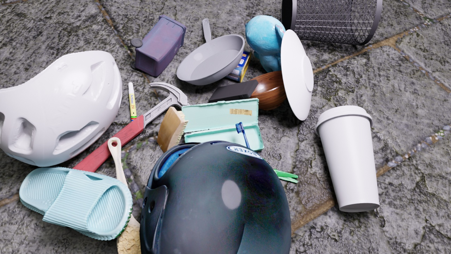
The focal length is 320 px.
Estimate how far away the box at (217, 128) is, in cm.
76.6
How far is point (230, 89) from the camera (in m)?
0.818
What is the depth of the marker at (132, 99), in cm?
82.2
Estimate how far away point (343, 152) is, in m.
0.673
